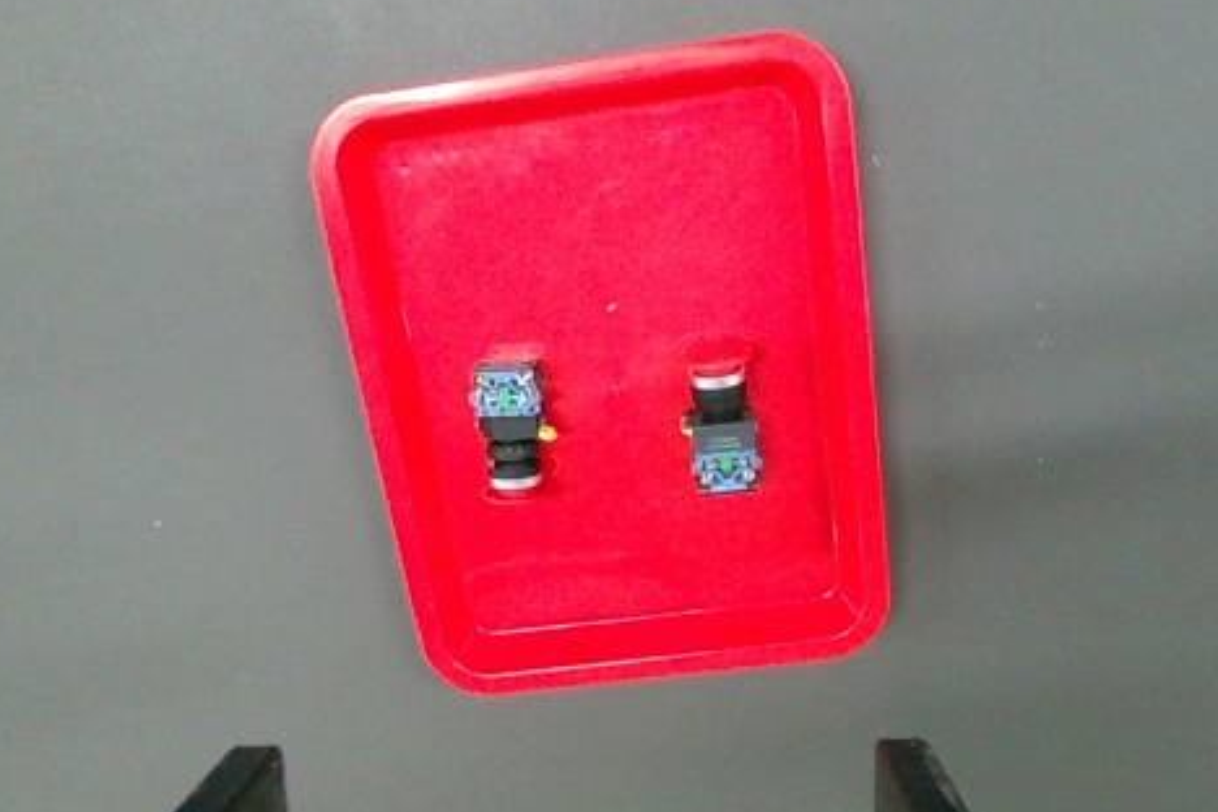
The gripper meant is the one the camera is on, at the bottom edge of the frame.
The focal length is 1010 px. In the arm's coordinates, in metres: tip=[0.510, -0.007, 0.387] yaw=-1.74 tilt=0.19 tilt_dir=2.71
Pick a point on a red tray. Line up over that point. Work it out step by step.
Red tray: at (602, 219)
Where the gripper would land: (664, 344)
Gap right in the picture: about -0.032 m
Gap up in the picture: about 0.067 m
Picture right, in the arm's axes = (cos(yaw), sin(yaw)) = (cos(-1.74), sin(-1.74)) = (-0.168, -0.986)
Picture up, in the arm's axes = (-sin(yaw), cos(yaw)) = (0.986, -0.168)
Move = gap right * picture right + gap up * picture up = -0.032 * (-0.168, -0.986) + 0.067 * (0.986, -0.168) = (0.071, 0.020) m
Target = tip + move = (0.510, -0.007) + (0.071, 0.020) = (0.581, 0.013) m
Length of the move = sqrt(0.071^2 + 0.020^2) = 0.074 m
Already lined up (within 0.02 m)? 0.074 >= 0.02, so no
